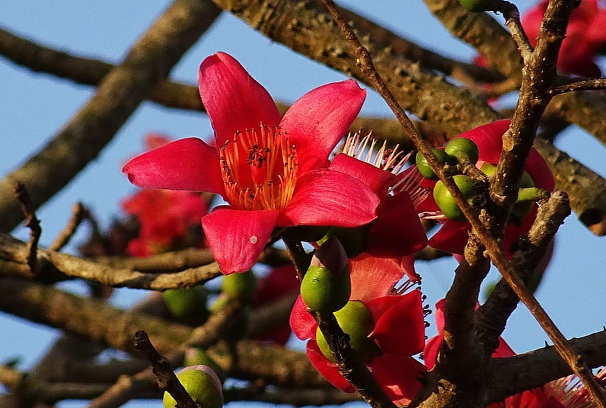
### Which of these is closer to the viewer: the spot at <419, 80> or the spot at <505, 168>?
the spot at <505, 168>

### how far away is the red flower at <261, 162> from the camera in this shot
65.9 cm

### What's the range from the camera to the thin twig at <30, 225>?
78.6 cm

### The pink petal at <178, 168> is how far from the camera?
62.5 cm

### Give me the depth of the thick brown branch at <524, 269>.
62.4 cm

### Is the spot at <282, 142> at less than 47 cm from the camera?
nope

